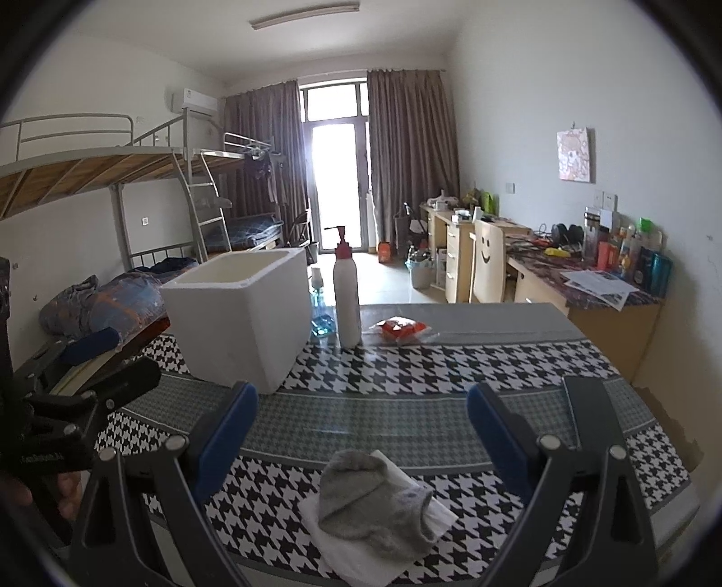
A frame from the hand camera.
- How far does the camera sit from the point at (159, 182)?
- Around 87.4 in.
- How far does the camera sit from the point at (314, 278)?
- Around 18.2 in.
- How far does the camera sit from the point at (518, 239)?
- Around 47.0 in.
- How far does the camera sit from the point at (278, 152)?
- Around 129.3 in.
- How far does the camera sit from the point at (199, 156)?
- Around 67.4 in.
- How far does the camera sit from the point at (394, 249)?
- Around 140.9 in.
